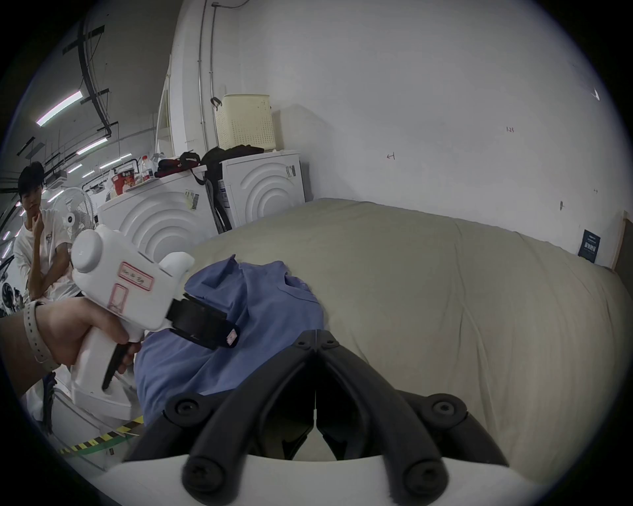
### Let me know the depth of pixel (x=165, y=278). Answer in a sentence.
Pixel (x=165, y=278) is at a depth of 14.8 centimeters.

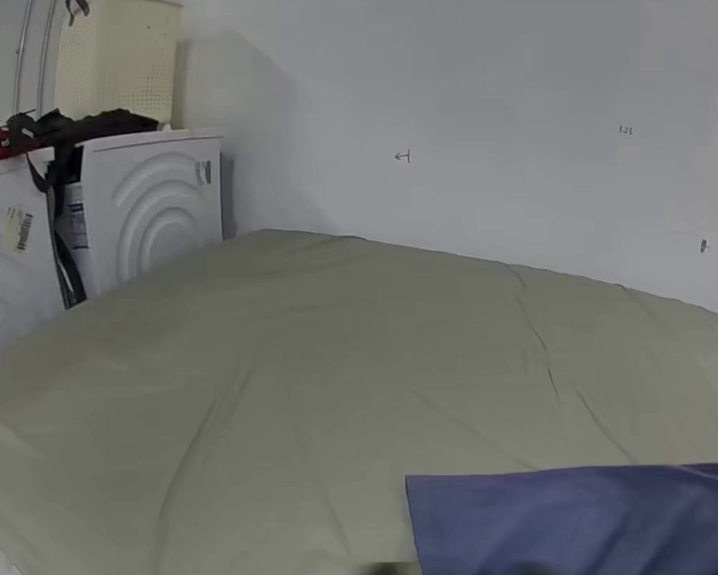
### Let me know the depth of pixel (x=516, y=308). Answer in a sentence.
Pixel (x=516, y=308) is at a depth of 73.8 centimeters.

